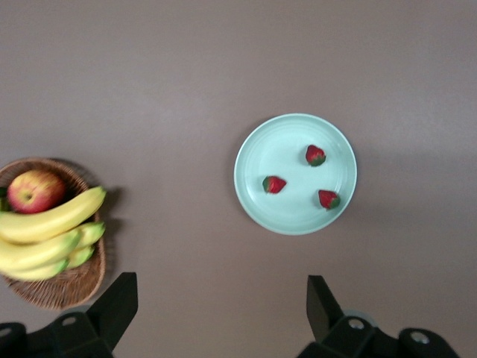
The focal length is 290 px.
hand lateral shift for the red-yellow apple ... left 31.6 centimetres
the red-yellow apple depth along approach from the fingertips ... 28.9 centimetres
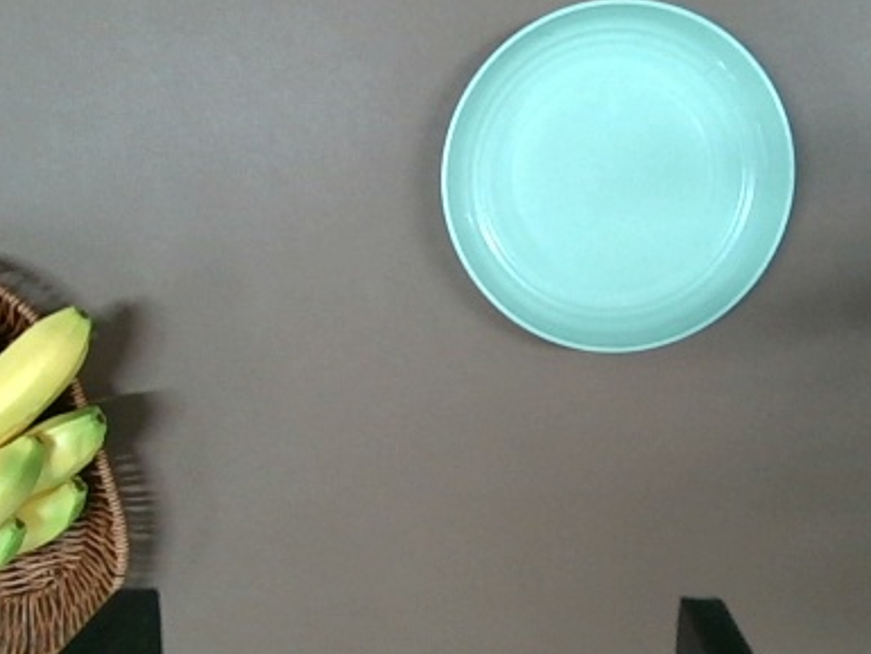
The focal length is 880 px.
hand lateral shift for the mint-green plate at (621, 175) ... right 9.5 centimetres
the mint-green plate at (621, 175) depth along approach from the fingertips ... 36.0 centimetres
